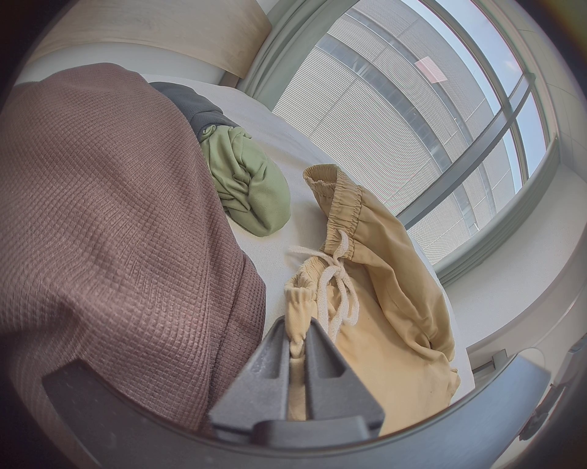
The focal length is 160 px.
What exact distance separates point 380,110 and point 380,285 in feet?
3.95

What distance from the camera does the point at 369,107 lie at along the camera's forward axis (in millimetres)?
803

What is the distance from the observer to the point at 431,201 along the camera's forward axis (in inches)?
40.51

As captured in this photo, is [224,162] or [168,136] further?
[224,162]

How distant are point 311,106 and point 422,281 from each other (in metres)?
1.14

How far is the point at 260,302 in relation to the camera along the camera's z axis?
94 mm

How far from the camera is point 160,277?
0.05 m

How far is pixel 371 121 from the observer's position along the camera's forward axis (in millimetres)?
862

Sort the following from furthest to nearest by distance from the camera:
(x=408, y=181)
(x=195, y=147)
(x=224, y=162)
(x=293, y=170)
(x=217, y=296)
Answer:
(x=408, y=181)
(x=293, y=170)
(x=224, y=162)
(x=195, y=147)
(x=217, y=296)

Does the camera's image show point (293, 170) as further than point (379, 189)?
No

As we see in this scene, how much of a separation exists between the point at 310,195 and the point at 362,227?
0.466 feet

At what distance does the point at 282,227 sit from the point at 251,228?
4.1cm

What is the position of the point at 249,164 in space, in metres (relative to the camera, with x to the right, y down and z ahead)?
(-0.040, -0.064, 0.133)

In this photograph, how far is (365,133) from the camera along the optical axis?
3.013ft

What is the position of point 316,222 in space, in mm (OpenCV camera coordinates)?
(32, -17, 220)

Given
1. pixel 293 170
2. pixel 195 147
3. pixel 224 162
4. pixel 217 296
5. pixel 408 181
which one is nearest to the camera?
pixel 217 296

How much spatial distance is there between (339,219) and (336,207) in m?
0.01

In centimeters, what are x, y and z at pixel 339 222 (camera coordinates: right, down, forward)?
(4.3, -1.2, 14.7)

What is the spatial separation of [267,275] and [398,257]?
0.383ft

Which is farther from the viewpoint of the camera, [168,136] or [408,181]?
[408,181]

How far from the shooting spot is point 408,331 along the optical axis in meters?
0.13

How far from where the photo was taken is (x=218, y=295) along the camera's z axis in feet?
0.25

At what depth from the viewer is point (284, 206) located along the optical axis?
5.95 inches
